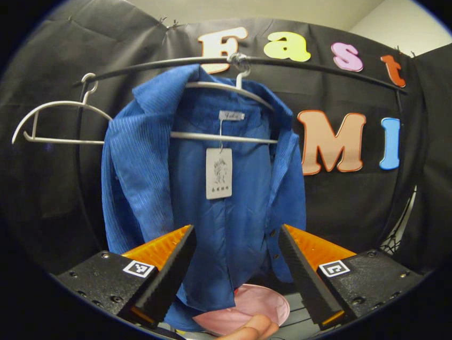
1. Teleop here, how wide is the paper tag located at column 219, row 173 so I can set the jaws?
Approx. 1.7 in.
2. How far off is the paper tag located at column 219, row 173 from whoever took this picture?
Approx. 10.4 in.
